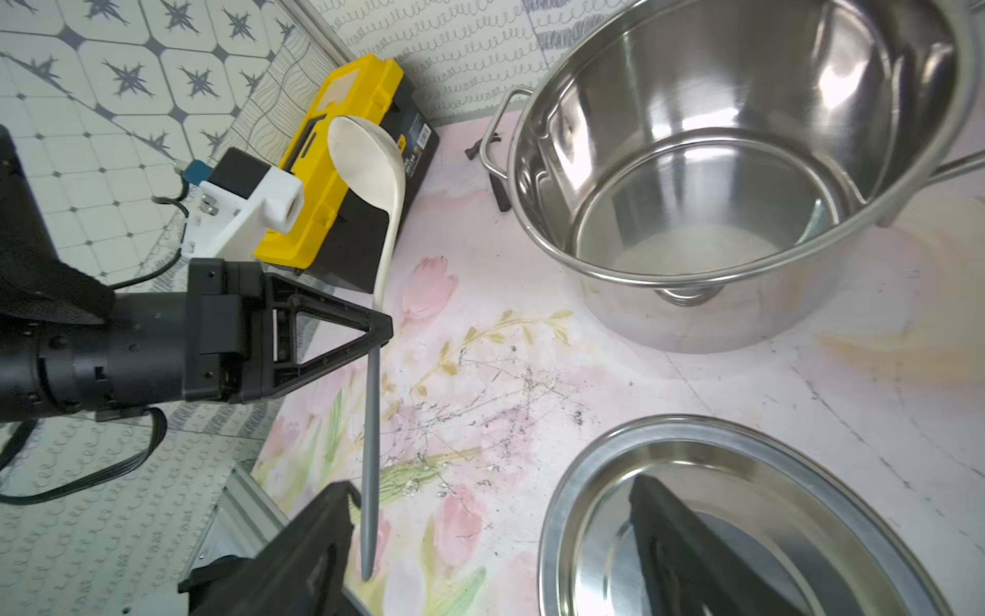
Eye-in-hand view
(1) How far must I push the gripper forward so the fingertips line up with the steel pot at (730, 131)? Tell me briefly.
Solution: 35.3 cm from the fingertips.
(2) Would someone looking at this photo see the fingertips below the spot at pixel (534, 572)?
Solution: No.
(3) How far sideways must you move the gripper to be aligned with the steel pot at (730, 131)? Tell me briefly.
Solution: 26.1 cm to the right, more or less.
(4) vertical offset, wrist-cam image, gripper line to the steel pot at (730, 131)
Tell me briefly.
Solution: 7.4 cm up relative to the gripper axis.
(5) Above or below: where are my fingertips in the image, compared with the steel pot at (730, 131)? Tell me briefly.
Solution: The fingertips appear below the steel pot at (730, 131) in the image.
